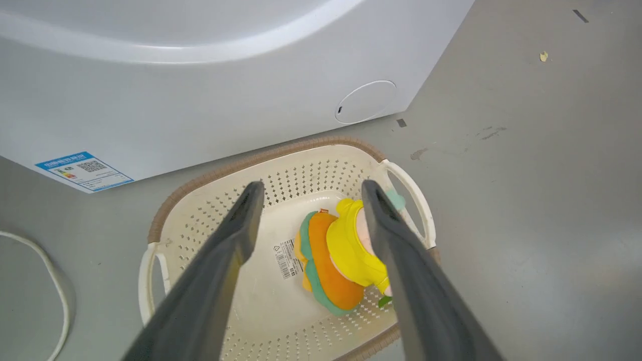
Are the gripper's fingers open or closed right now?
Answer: They're open.
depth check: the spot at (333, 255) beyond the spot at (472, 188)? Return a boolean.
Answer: false
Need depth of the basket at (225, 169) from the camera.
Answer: approx. 31.4 cm
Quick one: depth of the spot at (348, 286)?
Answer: approx. 34.4 cm
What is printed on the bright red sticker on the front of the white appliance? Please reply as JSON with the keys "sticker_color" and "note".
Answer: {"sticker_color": "blue and white", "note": "The sticker isn't red; it has a square QR-style code and some small print that is hard to read."}
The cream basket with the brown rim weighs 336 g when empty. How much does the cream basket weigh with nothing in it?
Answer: 336 g
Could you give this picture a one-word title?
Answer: Laundry
